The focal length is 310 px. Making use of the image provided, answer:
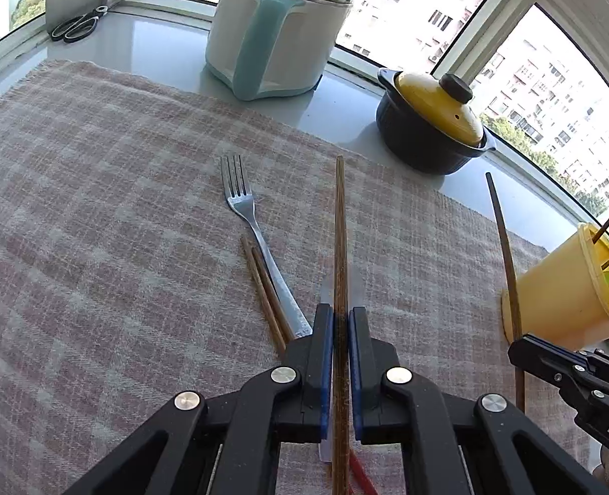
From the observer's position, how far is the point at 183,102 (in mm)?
304

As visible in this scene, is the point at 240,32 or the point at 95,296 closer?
the point at 95,296

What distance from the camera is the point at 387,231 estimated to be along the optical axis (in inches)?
12.08

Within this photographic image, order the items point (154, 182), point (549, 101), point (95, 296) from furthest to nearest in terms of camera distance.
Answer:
point (549, 101), point (154, 182), point (95, 296)

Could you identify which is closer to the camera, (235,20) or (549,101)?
(235,20)

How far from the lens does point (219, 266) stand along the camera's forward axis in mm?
230

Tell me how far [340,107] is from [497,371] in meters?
0.392

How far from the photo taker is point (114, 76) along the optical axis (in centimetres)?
29.0

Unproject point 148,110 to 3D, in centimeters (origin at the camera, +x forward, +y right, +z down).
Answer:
(28.2, -17.3, -14.4)

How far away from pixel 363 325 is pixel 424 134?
11.84 inches

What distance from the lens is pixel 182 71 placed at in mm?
336

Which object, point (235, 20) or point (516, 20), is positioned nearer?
point (235, 20)

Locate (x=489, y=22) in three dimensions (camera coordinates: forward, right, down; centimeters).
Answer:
(32.7, 28.3, -35.9)

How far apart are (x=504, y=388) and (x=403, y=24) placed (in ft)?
1.837

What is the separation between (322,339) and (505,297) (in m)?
0.315

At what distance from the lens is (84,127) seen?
244mm

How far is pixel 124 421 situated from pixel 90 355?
0.159ft

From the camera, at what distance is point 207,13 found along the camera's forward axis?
41.6 centimetres

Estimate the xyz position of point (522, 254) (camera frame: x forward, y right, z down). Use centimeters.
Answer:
(38.2, 32.6, 1.3)

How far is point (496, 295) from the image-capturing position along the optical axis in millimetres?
317

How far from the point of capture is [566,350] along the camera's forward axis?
0.131 m

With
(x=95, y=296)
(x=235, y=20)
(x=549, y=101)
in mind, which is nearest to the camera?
(x=95, y=296)

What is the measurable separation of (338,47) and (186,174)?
1.280 ft
